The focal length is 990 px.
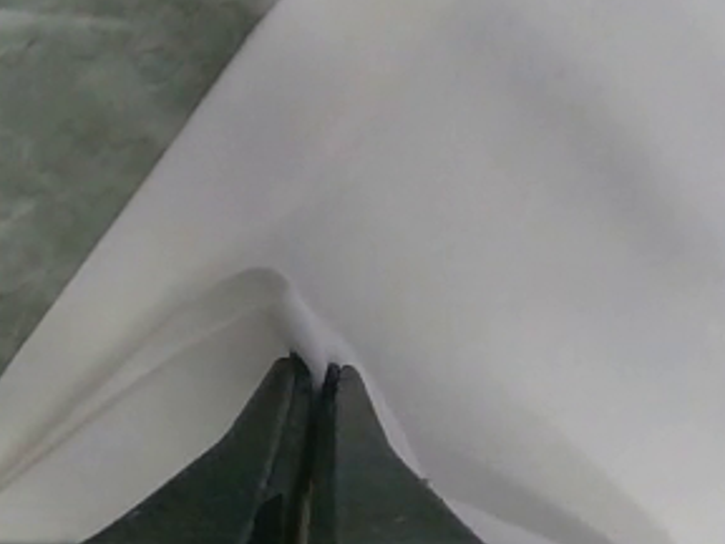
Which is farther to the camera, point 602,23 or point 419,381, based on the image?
point 419,381

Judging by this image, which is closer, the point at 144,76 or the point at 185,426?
the point at 144,76

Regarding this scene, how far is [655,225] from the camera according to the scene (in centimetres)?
20.6

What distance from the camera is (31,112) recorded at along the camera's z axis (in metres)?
0.16

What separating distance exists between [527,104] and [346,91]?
36 mm

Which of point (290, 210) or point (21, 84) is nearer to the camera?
point (21, 84)

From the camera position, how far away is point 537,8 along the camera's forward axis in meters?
0.18

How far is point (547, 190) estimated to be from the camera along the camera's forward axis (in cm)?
19.5

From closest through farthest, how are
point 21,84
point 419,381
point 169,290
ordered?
point 21,84 < point 169,290 < point 419,381

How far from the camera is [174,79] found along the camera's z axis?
0.17 metres

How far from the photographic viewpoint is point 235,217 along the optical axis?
7.04 inches

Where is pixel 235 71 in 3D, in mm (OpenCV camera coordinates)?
(-22, -34, 168)

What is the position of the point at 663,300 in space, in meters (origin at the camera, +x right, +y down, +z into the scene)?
(0.065, 0.006, 0.215)

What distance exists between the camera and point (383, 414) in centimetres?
20.6

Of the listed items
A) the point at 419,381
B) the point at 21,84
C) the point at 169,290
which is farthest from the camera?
the point at 419,381

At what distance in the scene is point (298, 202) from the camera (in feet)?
0.59

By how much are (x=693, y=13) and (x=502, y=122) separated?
4.3cm

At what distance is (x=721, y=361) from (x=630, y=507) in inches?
1.66

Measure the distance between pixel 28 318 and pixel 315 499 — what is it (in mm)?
98

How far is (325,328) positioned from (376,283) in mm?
13

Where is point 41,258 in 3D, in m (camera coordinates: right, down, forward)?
(-0.056, -0.002, 0.171)

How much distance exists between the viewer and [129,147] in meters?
0.17
